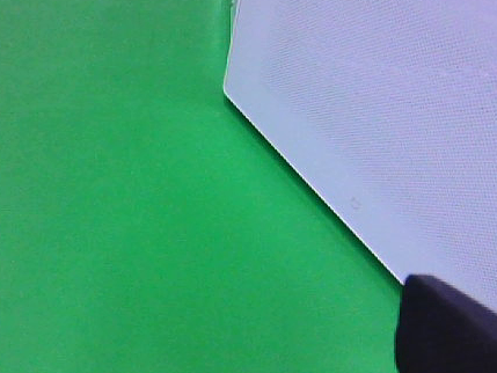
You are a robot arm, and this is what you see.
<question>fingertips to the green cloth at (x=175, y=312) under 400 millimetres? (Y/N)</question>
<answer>Y</answer>
